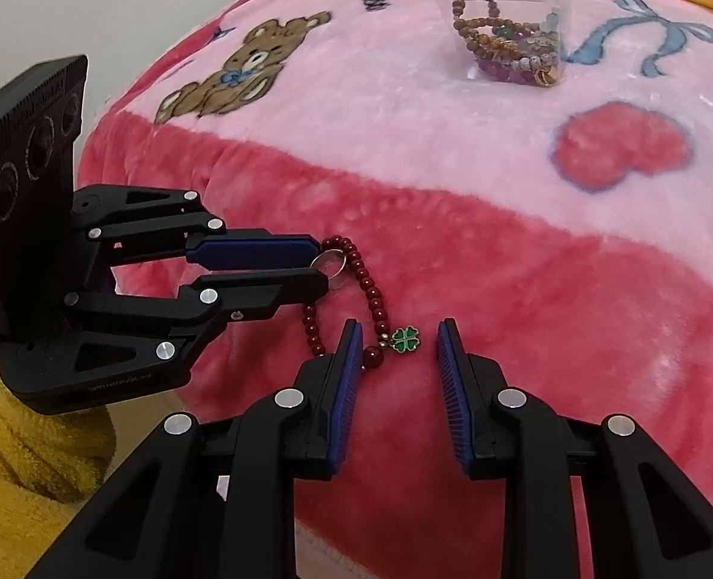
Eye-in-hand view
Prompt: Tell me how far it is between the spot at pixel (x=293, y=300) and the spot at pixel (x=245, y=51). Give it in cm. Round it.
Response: Approximately 43 cm.

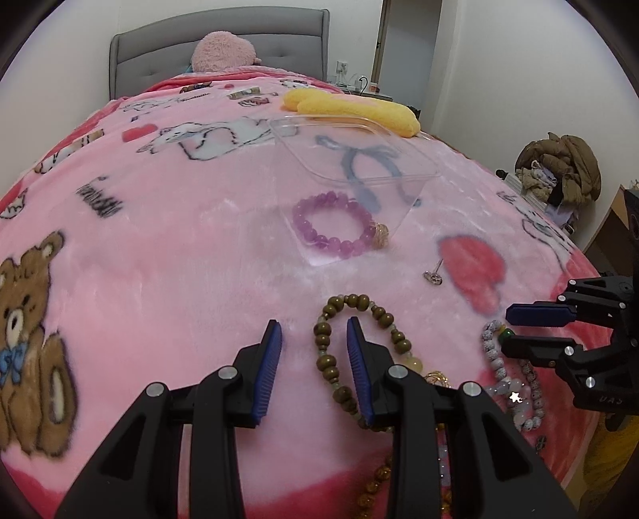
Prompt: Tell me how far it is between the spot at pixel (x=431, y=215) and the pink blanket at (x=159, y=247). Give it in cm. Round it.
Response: Approximately 24 cm.

